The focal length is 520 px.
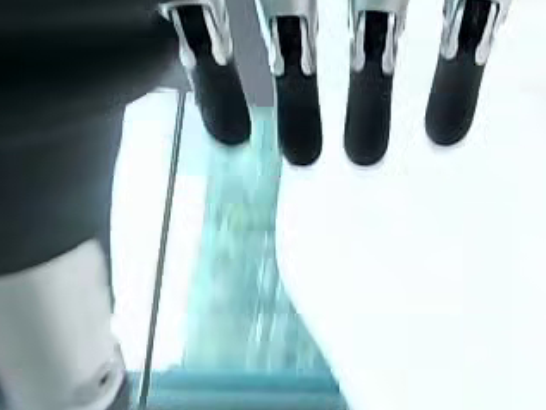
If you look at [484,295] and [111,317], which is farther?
[484,295]

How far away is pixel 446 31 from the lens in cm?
12.7

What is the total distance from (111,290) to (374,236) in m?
0.52

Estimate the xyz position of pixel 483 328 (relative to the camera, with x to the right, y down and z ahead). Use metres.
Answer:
(0.185, 0.109, 0.440)

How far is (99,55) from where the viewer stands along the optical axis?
67 mm

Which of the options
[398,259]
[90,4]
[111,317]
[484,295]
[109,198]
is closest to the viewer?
[90,4]

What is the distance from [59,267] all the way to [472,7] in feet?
0.35

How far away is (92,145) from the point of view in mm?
79

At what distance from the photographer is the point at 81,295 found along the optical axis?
0.12 metres

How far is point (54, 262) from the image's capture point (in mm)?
102

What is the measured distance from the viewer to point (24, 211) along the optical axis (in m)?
0.08

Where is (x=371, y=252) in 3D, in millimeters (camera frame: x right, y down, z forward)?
(124, 60, 647)

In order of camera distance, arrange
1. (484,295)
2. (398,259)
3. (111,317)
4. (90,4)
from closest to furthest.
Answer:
1. (90,4)
2. (111,317)
3. (484,295)
4. (398,259)

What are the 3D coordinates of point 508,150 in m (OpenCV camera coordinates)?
(0.193, -0.045, 0.405)

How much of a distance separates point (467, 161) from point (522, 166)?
0.230 feet

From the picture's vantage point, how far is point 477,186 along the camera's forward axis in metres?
0.44

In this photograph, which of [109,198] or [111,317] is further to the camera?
[111,317]

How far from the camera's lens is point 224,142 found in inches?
7.20

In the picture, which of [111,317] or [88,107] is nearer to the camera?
[88,107]

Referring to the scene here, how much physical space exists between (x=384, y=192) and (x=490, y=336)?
225 millimetres

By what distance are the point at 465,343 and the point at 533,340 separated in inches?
3.50

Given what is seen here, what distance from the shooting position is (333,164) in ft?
2.48

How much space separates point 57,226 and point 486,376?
1.441 feet
